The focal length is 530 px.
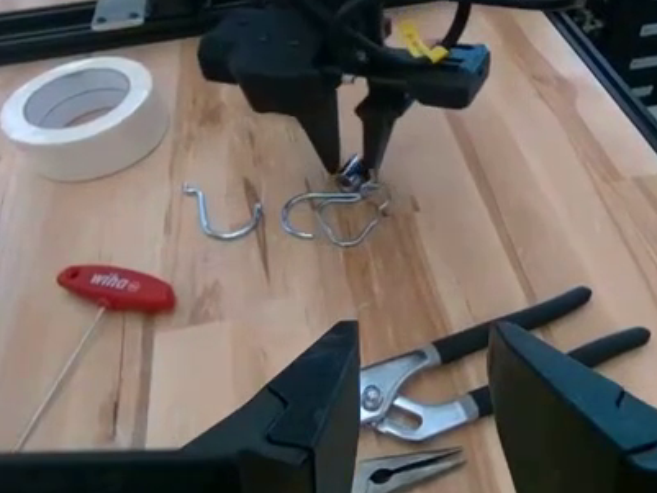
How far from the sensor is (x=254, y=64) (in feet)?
0.929

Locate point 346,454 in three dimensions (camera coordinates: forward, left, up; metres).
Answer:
(0.084, -0.003, -0.033)

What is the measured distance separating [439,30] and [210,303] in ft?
1.171

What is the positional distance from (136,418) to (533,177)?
0.297 metres

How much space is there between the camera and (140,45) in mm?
563

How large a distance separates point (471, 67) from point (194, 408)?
0.241 m

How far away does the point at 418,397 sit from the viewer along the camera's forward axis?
0.275 metres

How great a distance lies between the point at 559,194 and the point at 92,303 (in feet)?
1.043

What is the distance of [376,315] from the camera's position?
0.314 m

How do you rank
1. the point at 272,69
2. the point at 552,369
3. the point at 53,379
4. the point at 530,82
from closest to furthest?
the point at 552,369 → the point at 272,69 → the point at 53,379 → the point at 530,82

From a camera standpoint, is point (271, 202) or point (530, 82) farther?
point (530, 82)

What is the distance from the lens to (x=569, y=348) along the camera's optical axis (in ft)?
0.923

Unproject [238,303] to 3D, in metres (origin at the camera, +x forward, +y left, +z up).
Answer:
(0.335, 0.054, -0.036)

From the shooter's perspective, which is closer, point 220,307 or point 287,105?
point 287,105

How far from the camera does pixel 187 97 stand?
0.492 m

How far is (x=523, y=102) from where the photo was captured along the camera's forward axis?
429 mm

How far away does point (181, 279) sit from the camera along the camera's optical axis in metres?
0.354

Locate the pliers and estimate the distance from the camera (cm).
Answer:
(462, 344), 28.3 cm
